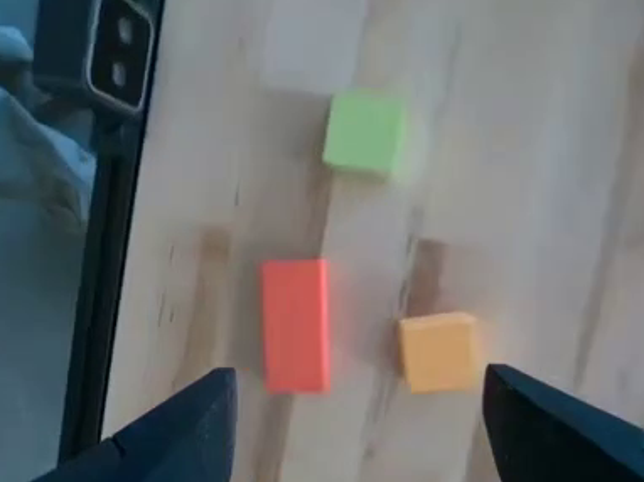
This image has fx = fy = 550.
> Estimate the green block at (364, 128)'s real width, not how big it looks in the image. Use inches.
~1.3 inches
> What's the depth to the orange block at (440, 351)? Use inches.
~9.1 inches
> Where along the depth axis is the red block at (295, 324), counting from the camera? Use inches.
~9.8 inches
